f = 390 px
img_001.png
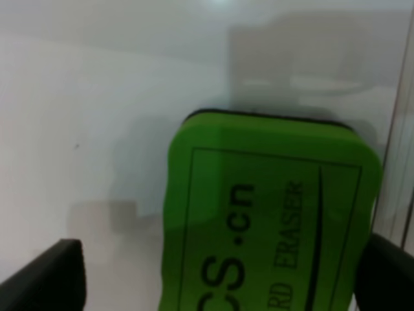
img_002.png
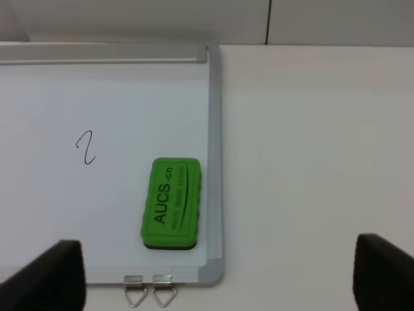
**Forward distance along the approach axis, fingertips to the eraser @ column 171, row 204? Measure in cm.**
28.2 centimeters along the approach axis.

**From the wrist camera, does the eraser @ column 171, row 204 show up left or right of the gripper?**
Left, no doubt.

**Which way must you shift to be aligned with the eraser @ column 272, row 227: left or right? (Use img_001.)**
That's right.

